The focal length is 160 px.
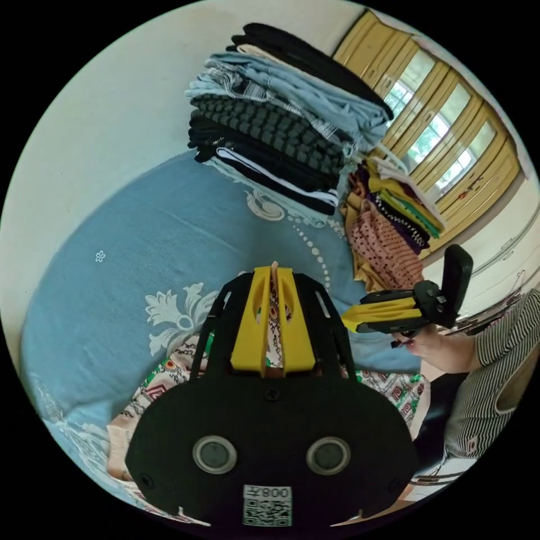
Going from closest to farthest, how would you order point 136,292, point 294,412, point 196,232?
point 294,412
point 136,292
point 196,232

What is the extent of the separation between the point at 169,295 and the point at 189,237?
0.121 m

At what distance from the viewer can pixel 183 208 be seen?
0.995ft

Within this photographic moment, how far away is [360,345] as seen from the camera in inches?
12.22

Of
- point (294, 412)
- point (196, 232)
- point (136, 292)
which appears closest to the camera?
point (294, 412)

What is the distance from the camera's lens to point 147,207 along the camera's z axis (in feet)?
0.887

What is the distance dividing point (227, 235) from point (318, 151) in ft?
0.889

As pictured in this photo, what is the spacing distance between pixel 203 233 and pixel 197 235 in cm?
1.5

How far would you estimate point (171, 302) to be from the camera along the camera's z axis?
22.6 centimetres

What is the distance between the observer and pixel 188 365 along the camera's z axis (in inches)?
7.50

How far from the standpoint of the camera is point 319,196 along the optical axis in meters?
0.366

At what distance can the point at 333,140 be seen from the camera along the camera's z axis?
239mm

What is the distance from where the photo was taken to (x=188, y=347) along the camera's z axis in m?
0.204

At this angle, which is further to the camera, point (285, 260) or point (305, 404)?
point (285, 260)

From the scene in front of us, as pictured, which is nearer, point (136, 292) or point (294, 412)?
point (294, 412)

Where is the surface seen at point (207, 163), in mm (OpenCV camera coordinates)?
(-200, -336, 390)

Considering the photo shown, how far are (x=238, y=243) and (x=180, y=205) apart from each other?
0.169m

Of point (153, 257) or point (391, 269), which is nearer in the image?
point (153, 257)

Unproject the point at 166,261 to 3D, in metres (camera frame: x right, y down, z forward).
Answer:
(-0.192, -0.022, 0.249)

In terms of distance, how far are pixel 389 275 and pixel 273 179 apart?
0.403 meters

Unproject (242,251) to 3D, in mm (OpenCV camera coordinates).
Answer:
(-60, -45, 313)

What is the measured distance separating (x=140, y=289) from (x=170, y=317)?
7.4cm

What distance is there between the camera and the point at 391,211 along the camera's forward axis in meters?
0.529
